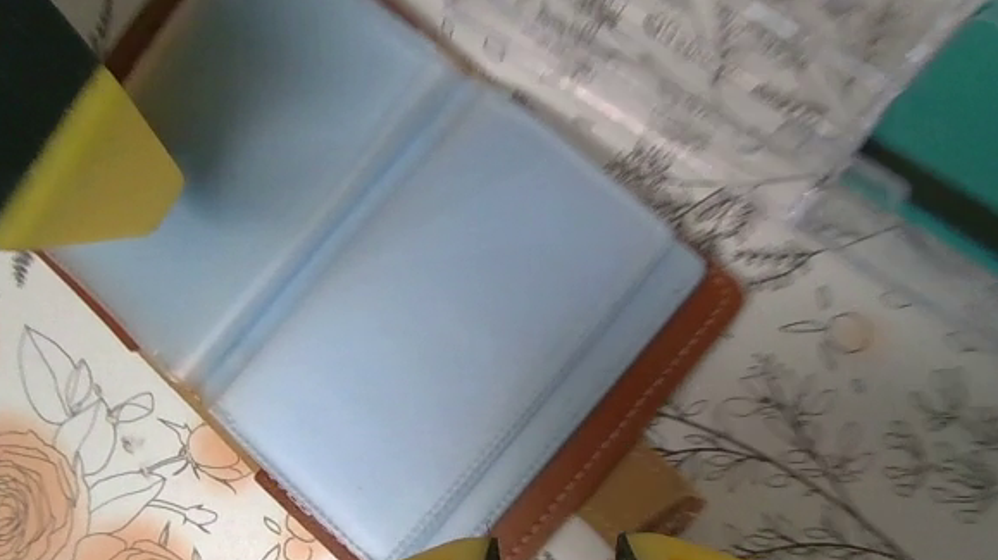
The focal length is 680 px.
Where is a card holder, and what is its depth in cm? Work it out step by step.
Pixel: (395, 285)
Endpoints: (224, 425), (499, 91)
Apparent size = √((499 - 224)² + (425 - 91)²) = 433 px
True size ≈ 10.0 cm
Distance = focal length · true size / apparent size = 680 · 10.0 / 433 = 15.7 cm
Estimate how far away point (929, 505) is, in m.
0.144
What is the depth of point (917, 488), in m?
0.145
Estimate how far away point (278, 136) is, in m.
0.162
